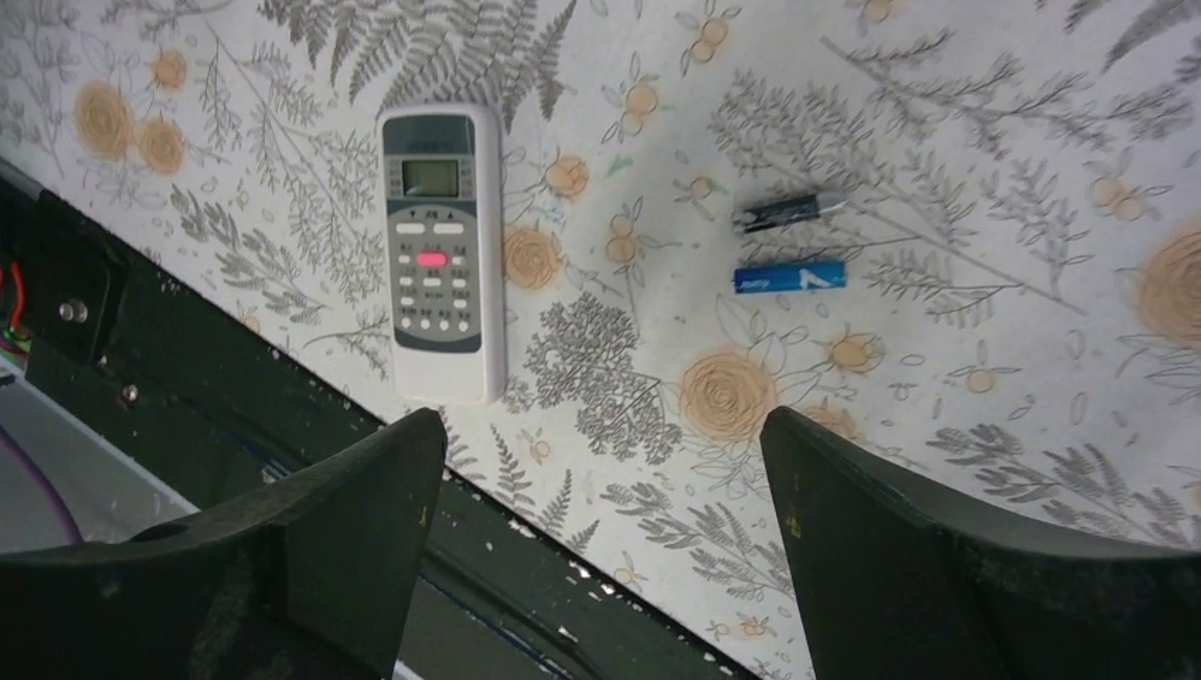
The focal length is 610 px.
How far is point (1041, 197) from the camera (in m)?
0.216
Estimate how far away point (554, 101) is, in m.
0.257
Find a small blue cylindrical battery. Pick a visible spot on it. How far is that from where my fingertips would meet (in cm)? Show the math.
Where the fingertips would meet: pixel (602, 422), depth: about 14.9 cm
Small blue cylindrical battery: pixel (815, 275), depth: about 23.4 cm
Ahead = object depth - fingertip depth = 23.4 - 14.9 = 8.5 cm
Right of the fingertips: about 8.1 cm
Down from the fingertips: about -4.6 cm
Distance = sqrt(ahead^2 + right^2 + down^2) = sqrt(8.5^2 + 8.1^2 + (-4.6)^2) = 12.6 cm
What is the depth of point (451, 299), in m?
0.271
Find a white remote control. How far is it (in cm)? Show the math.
Location: (439, 138)
Edge pixels: (438, 103), (447, 402)
Span in the image = sqrt((447 - 438)^2 + (402 - 103)^2) = 299 px
Physical span: about 13.1 cm
Distance = focal length * physical span / span in the image = 610 * 13.1 / 299 = 26.7 cm
